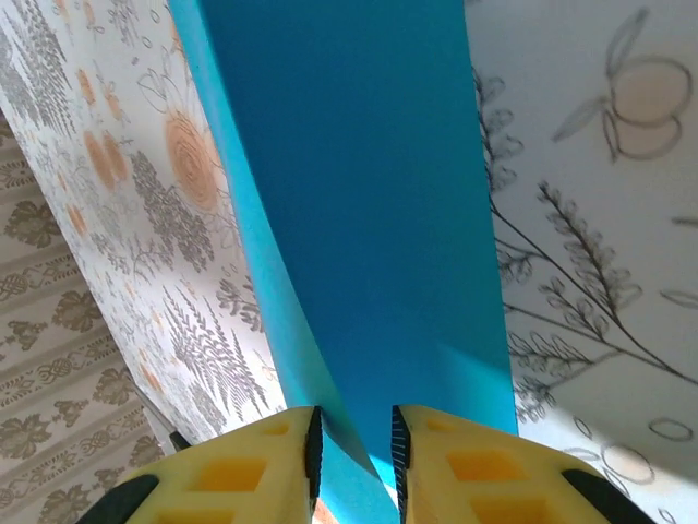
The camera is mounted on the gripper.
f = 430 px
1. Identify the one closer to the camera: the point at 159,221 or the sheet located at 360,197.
the sheet located at 360,197
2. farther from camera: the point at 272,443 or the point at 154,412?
the point at 154,412
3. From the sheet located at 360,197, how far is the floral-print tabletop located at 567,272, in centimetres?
4.0cm
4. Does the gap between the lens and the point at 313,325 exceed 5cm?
yes
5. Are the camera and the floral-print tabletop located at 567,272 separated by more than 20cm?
no
